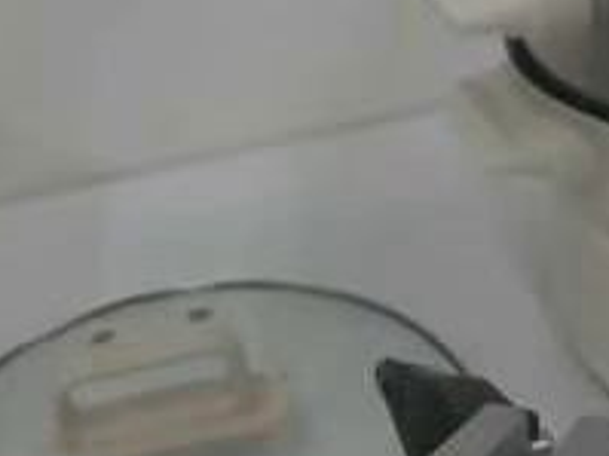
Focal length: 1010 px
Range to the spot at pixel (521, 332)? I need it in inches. 20.0
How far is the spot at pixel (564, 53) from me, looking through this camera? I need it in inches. 15.0
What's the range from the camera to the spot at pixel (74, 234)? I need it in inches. 26.1
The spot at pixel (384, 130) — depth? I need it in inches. 28.1
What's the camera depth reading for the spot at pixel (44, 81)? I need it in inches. 27.3
